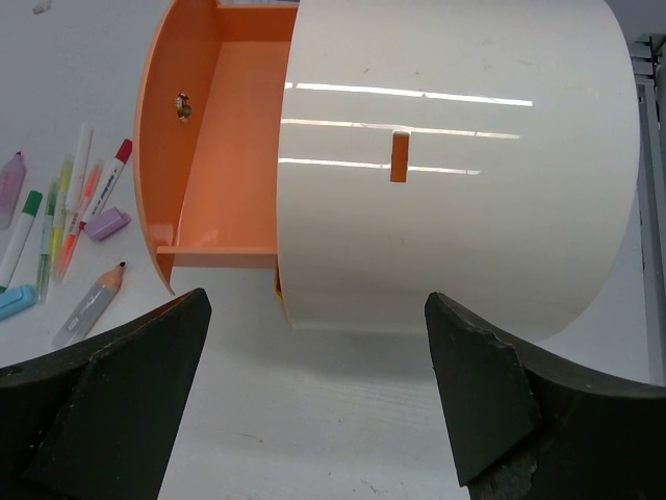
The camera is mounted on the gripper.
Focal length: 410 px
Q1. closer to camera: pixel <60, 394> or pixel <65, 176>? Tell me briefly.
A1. Pixel <60, 394> is closest.

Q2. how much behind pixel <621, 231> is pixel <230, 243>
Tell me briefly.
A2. My estimate is 5.1 cm.

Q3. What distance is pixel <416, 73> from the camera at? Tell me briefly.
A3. About 19.0 cm.

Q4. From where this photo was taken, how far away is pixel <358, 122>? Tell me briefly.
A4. Approximately 18.6 cm.

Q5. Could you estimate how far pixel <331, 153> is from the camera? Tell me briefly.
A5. Its depth is about 18.6 cm.

